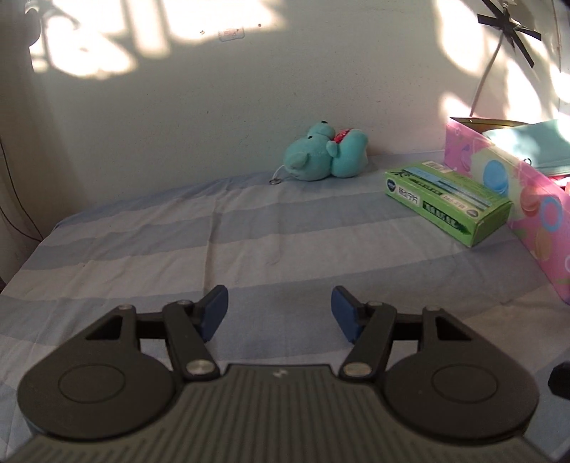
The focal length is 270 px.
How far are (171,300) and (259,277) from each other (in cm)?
7.6

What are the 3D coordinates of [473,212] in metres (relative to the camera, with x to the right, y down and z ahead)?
(0.166, -0.016, 0.183)

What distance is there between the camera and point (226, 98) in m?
0.341

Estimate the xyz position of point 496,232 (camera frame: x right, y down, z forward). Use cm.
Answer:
(21.2, 0.1, 19.6)

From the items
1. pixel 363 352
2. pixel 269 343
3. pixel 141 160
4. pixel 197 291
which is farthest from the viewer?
pixel 141 160

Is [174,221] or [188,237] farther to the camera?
[174,221]

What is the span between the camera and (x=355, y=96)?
347 mm

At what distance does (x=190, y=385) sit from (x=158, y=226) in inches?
11.29

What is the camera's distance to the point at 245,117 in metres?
0.360

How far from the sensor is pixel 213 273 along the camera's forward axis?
0.729 ft

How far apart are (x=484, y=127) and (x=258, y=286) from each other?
0.416 metres

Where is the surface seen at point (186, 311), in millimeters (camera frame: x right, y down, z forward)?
(-36, 32, 97)

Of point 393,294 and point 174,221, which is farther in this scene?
point 174,221

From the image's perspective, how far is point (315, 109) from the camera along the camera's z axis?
35.8 centimetres

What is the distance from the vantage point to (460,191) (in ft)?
0.698

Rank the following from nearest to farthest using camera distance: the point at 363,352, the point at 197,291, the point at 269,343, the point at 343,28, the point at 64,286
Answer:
1. the point at 363,352
2. the point at 269,343
3. the point at 197,291
4. the point at 64,286
5. the point at 343,28

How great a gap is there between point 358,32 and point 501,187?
277mm

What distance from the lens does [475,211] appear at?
0.183 m

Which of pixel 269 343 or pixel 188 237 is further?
pixel 188 237

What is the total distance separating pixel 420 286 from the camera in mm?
172

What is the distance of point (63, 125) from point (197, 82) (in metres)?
0.262

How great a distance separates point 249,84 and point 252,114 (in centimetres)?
4.5

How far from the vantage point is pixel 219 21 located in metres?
0.272
